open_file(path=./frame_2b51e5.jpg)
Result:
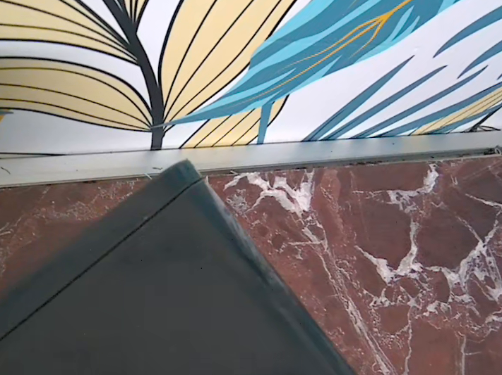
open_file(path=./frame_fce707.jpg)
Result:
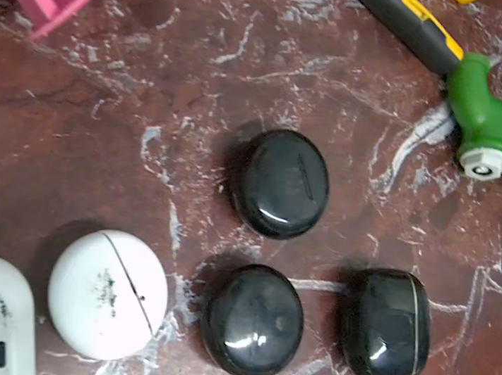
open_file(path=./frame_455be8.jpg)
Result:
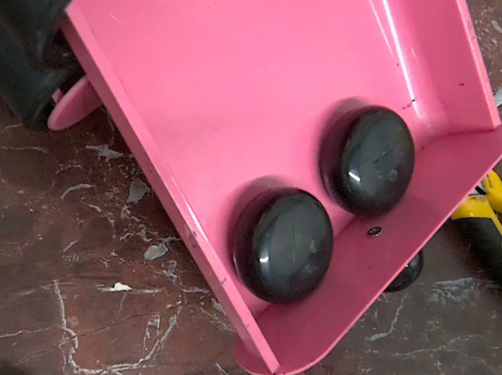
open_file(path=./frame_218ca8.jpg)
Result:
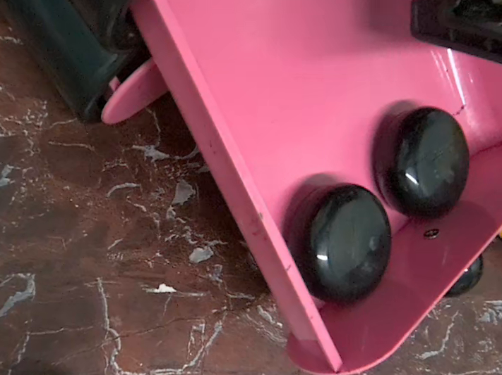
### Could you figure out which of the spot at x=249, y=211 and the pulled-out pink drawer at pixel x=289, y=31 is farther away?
the pulled-out pink drawer at pixel x=289, y=31

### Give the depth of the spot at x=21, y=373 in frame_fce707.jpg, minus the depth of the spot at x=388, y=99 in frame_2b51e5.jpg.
-0.350 m

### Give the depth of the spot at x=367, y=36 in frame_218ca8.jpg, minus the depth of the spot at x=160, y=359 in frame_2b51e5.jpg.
0.141 m

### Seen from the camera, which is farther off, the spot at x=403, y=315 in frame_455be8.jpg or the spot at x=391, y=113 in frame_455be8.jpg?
the spot at x=403, y=315 in frame_455be8.jpg

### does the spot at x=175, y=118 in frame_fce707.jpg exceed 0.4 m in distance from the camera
no

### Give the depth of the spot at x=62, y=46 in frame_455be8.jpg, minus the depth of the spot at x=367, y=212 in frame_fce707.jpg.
-0.127 m

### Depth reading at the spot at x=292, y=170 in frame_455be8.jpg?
around 0.242 m

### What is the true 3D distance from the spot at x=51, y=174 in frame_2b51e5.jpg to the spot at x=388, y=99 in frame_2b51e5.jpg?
around 0.325 m

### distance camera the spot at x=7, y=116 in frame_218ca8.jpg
around 0.217 m

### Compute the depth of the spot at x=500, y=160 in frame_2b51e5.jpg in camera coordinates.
around 0.652 m

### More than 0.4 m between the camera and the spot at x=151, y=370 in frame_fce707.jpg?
no

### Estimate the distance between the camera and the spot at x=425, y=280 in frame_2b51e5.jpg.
around 0.492 m

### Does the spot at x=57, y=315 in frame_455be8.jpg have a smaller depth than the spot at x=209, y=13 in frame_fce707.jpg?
yes

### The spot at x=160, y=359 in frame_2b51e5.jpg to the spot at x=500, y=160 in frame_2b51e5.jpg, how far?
around 0.618 m

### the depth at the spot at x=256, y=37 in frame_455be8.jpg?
around 0.226 m

